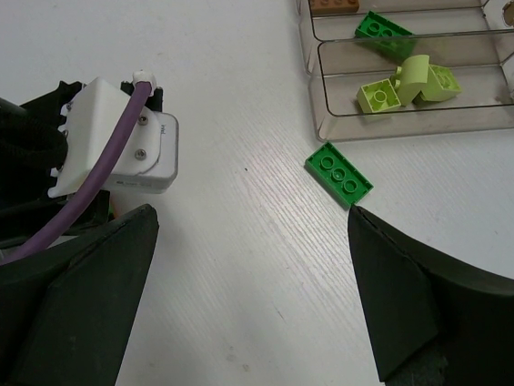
If the robot collected items in top-down order as shown in the photo, which of the green lego at pixel [330, 168] or the orange-brown lego at pixel [327, 0] would be collected earlier? Answer in JSON. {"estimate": "the orange-brown lego"}
Swiping the orange-brown lego at pixel [327, 0] away from the gripper: left or right, from the camera's view? Answer in JSON. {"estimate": "right"}
